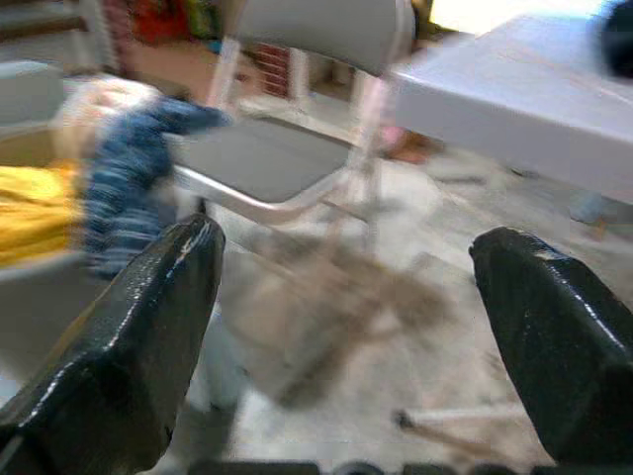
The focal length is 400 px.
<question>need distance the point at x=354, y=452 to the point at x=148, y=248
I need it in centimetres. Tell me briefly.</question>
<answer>That's roughly 86.0 cm.</answer>
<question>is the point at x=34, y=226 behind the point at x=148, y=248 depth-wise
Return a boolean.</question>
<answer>true</answer>
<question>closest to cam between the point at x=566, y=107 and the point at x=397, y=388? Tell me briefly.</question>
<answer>The point at x=566, y=107 sits closer.</answer>
